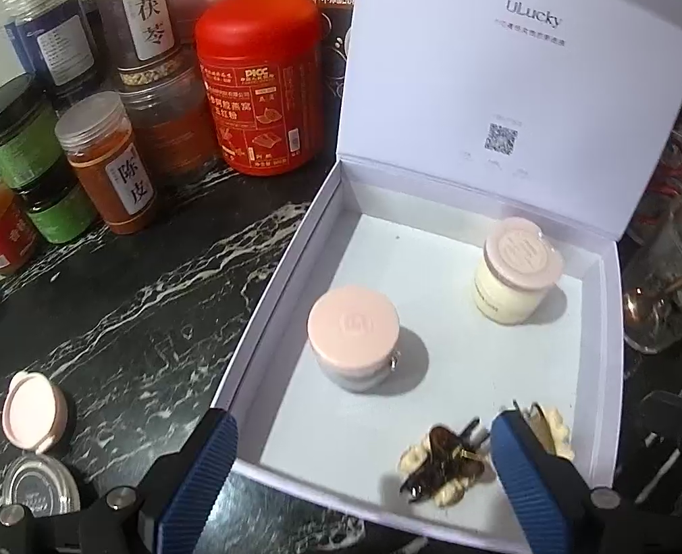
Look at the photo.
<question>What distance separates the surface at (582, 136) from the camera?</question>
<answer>9.0 inches.</answer>
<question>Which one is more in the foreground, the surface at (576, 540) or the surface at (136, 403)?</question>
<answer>The surface at (576, 540).</answer>
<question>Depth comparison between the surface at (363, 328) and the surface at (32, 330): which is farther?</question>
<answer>The surface at (32, 330).</answer>
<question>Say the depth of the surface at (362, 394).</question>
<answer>10.8 inches.</answer>
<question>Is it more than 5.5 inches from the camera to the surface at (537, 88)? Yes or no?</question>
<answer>Yes.</answer>
